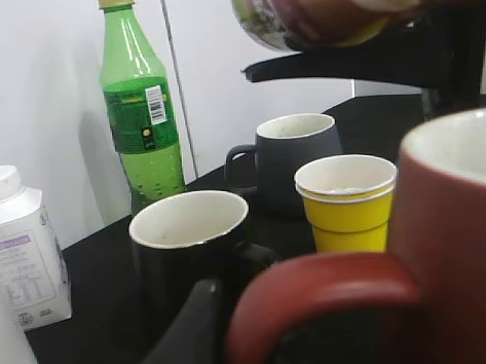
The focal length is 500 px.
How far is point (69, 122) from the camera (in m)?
0.50
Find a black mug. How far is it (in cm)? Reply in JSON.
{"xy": [194, 250], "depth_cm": 30.0}
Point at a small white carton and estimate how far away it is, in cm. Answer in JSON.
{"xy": [13, 245], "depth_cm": 36.3}
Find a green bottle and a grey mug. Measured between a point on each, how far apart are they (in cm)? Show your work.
Green bottle: at (137, 106), depth ~ 44.4 cm
Grey mug: at (291, 157), depth ~ 46.4 cm
Difference across the image ~ 14.5 cm
Depth difference = 46.4 - 44.4 = 2.0 cm
Total distance = sqrt(difference across the image**2 + depth difference**2) = sqrt(14.5**2 + 2.0**2) = 14.6 cm
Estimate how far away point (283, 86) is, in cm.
74.5
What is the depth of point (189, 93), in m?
0.62
